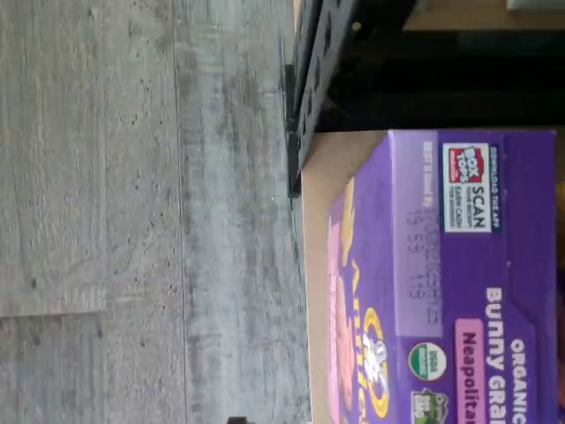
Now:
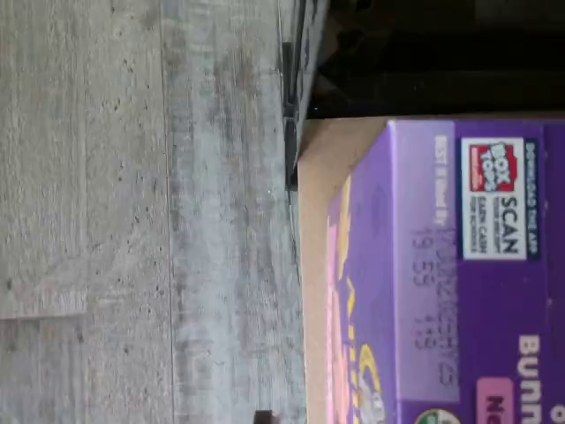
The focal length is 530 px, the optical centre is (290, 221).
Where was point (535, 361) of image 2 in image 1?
[498, 307]
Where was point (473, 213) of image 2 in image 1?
[452, 198]
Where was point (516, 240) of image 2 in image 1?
[483, 218]
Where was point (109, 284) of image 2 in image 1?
[126, 283]
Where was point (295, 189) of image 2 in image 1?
[297, 196]
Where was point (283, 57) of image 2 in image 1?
[286, 78]
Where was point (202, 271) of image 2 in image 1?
[212, 271]
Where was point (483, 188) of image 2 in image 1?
[459, 180]
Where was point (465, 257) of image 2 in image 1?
[446, 231]
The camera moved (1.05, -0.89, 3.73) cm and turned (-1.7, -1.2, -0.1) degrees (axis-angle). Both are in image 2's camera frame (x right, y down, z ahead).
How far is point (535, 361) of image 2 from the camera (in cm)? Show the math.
In image 1: (498, 307)
Lens distortion: small
Corrected for the turn = (498, 307) rotated by (1.7, 1.2, 0.1) degrees = (510, 292)
Parallax in y = 292 - 361 = -69 px
Pixels from centre = 292 - 221 = 71 px
Depth = (focal length * move down - pixels from centre * move ahead) / parallax = (530 * (-0.89) - 71 * 3.73) / (-69) = (-471.7 - 264.83) / (-69) = -736.53 / (-69) = 10.7 cm
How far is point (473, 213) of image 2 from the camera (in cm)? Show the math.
In image 1: (452, 198)
Lens distortion: small
Corrected for the turn = (452, 198) rotated by (1.7, 1.2, 0.1) degrees = (465, 182)
Parallax in y = 182 - 213 = -31 px
Pixels from centre = 182 - 221 = -39 px
Depth = (focal length * move down - pixels from centre * move ahead) / parallax = (530 * (-0.89) - (-39) * 3.73) / (-31) = (-471.7 - (-145.47)) / (-31) = -326.23 / (-31) = 10.5 cm
